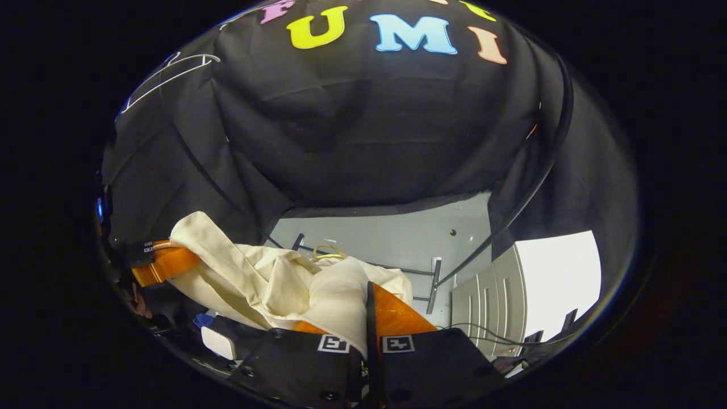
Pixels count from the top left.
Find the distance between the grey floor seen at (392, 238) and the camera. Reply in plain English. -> I'd estimate 109.9 cm.
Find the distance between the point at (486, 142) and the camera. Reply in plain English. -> I'd estimate 84.2 cm.
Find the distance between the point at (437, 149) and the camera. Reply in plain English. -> I'd estimate 92.9 cm.
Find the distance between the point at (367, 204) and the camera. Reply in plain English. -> I'd estimate 129.8 cm.
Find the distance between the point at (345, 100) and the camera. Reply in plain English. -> I'd estimate 71.1 cm.
